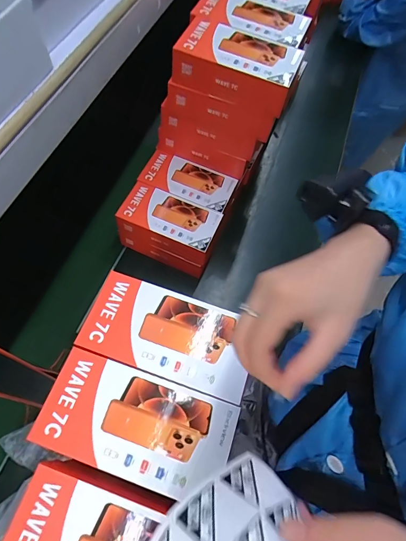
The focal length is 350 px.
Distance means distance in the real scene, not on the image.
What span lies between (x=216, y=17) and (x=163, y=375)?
1.834 feet

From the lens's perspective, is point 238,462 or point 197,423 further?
point 197,423

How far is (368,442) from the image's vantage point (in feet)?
1.259

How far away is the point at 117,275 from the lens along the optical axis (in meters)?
0.404

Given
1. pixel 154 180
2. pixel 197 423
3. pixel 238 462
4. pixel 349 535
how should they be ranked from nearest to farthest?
pixel 349 535
pixel 238 462
pixel 197 423
pixel 154 180

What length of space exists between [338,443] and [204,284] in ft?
1.311

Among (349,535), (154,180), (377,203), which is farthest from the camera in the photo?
(154,180)

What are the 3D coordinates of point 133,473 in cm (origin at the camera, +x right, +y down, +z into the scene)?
(-6.3, 18.2, 31.8)

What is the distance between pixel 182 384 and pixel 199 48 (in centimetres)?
47.9

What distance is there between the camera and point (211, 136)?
2.091 feet

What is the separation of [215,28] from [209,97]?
0.351 ft

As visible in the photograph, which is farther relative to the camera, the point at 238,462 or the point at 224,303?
the point at 224,303

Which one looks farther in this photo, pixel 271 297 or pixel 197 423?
pixel 197 423

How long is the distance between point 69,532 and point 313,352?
0.254 m

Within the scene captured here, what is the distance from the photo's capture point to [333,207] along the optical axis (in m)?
0.291

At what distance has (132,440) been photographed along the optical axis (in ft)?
1.081

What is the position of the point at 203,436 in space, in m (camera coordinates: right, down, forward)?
(0.000, 0.156, 0.336)

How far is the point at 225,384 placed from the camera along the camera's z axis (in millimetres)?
359

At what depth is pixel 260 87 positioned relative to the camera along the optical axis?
19.94 inches

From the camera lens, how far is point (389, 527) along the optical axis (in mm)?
202

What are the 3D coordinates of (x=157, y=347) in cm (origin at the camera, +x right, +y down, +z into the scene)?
(-4.8, 8.0, 36.9)

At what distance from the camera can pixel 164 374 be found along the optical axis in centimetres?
35.8

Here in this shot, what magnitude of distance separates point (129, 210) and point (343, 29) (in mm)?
1061
